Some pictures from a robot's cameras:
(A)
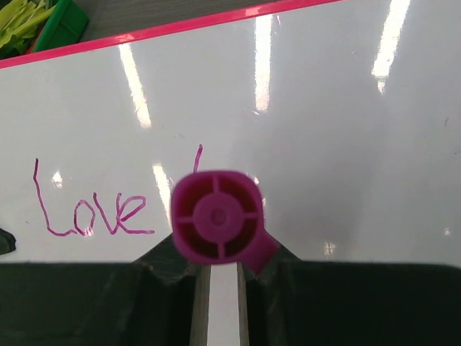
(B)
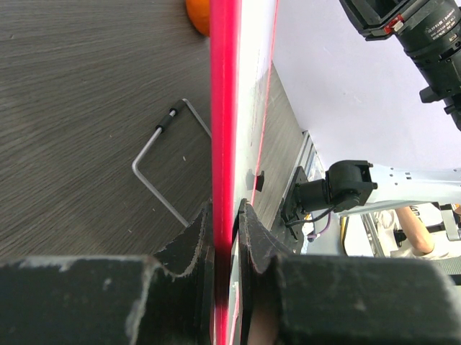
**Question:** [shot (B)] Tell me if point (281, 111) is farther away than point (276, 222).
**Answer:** yes

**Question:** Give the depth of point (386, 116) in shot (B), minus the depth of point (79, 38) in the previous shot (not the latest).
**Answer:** 17.8 centimeters

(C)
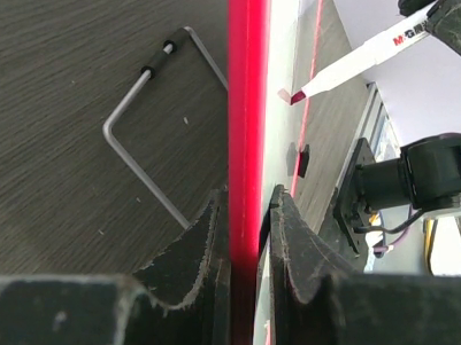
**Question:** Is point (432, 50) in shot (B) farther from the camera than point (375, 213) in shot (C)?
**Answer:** no

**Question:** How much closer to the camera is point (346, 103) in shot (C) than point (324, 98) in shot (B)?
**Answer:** 11.9 centimeters

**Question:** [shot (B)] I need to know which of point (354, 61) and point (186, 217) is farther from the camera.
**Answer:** point (354, 61)

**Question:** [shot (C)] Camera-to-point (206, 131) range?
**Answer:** 34.9 centimeters

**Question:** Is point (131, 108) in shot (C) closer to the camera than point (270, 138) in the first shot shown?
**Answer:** no

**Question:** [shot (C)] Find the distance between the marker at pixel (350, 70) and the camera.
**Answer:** 16.7 centimeters

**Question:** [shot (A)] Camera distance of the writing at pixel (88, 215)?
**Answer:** 23.8 centimeters

